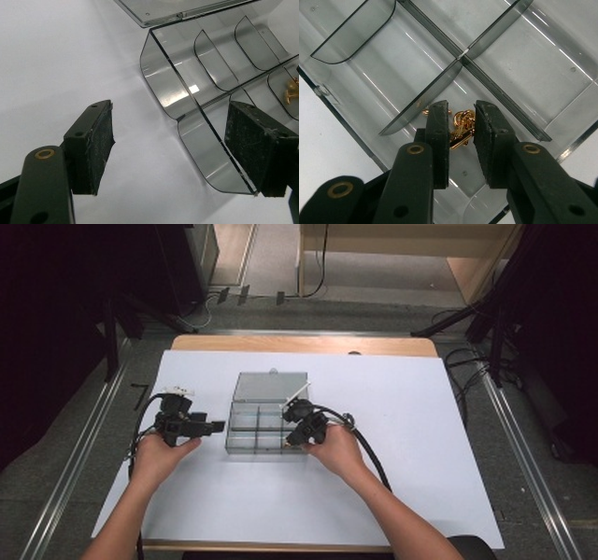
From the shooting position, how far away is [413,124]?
0.411ft

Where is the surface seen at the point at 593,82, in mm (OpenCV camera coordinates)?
(85, -17, 117)

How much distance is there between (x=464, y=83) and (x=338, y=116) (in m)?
0.070

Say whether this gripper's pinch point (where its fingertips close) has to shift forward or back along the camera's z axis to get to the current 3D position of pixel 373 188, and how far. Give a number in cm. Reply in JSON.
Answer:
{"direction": "back", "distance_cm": 5.4}

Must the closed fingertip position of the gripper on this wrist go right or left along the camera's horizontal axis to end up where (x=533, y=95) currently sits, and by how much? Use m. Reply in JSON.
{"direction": "right", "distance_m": 0.040}

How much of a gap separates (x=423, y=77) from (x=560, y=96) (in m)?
0.082

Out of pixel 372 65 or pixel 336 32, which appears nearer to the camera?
pixel 336 32

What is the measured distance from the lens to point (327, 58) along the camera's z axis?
0.404ft

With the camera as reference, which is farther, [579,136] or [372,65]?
[372,65]

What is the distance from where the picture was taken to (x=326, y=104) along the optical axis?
86mm

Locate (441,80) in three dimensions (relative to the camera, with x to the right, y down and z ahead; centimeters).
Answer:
(-0.4, -1.7, 10.9)

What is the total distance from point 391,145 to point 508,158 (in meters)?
0.081

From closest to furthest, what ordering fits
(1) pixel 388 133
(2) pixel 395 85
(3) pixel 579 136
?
(3) pixel 579 136, (1) pixel 388 133, (2) pixel 395 85

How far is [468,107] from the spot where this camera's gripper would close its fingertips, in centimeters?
1.4

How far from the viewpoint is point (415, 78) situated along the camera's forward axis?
12.7cm

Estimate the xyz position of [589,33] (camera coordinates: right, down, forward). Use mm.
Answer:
(84, -47, 120)

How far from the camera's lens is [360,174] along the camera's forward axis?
130mm

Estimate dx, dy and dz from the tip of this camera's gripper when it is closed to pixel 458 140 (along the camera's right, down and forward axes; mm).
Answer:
(-4, 9, -3)

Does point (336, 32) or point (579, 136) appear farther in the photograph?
point (336, 32)

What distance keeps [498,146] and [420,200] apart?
1.29 inches

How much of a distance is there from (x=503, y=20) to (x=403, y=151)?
0.330 feet

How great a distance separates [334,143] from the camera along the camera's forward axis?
134 mm

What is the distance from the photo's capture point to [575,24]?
0.397 feet

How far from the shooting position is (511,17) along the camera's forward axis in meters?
0.124

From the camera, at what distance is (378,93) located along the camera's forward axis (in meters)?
0.130

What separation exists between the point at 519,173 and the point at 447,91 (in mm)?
74

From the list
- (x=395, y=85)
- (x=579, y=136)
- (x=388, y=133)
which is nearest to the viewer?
(x=579, y=136)
